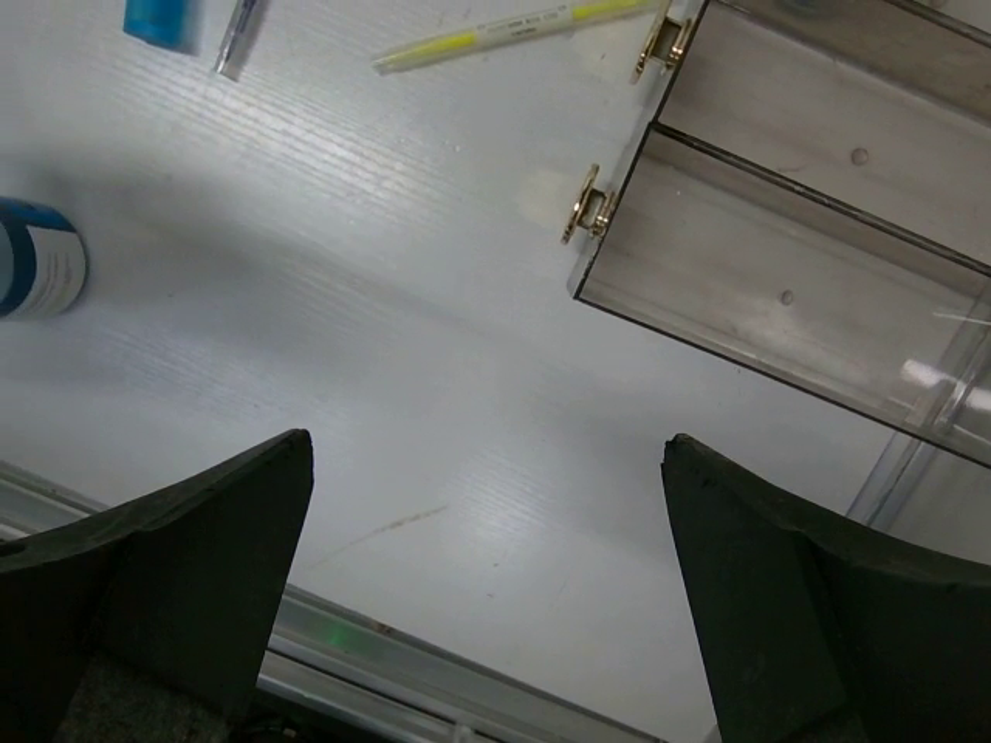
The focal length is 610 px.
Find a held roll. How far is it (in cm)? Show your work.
Pixel: (39, 263)
Edges: (44, 206), (44, 318)
Apparent size = 318 - 206 = 112 px
Physical size ~ 5.8 cm
Distance = focal length * physical size / apparent size = 610 * 5.8 / 112 = 31.6 cm
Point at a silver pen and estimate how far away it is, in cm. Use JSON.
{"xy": [237, 31], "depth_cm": 30.5}
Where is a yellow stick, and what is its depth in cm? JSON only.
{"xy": [511, 28], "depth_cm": 30.0}
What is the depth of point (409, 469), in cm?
35.0
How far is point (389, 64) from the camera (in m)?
0.31
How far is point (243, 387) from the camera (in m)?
0.34
